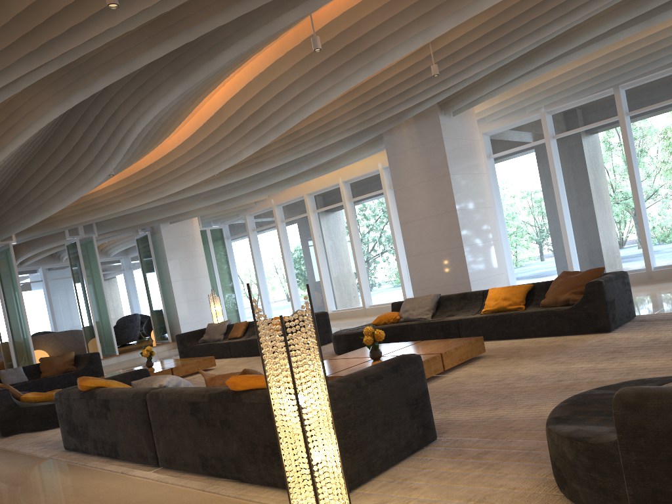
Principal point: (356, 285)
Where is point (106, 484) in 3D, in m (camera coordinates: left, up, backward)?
(1.79, -1.43, -4.17)

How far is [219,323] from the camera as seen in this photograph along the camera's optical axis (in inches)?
487

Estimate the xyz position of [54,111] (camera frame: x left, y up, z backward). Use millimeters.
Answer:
(3387, 1953, -6542)

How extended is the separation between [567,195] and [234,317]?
11.0m

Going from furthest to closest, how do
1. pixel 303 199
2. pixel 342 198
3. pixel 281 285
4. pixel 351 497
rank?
pixel 281 285 > pixel 303 199 > pixel 342 198 > pixel 351 497

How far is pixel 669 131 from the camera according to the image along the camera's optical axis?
32.7 ft

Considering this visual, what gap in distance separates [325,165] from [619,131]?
19.6 ft

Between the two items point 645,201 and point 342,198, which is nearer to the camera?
point 645,201

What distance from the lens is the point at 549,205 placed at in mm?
11556

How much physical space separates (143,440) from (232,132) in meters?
6.50

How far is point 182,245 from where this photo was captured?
16840 mm

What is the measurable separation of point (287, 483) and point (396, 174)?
8772 millimetres

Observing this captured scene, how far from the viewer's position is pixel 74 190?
11014mm

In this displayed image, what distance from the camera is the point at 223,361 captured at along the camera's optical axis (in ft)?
34.7

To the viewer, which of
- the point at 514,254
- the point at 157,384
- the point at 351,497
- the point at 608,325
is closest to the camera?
the point at 351,497

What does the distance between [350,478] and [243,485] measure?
0.82m

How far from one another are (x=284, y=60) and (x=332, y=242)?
8523mm

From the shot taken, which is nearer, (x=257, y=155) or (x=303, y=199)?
(x=257, y=155)

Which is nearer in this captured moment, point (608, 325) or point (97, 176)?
point (608, 325)

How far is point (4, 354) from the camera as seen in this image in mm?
14176

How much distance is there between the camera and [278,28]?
17.7ft

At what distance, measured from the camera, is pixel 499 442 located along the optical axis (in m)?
3.43

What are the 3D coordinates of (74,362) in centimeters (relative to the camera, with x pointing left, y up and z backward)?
(558, -153, -1154)
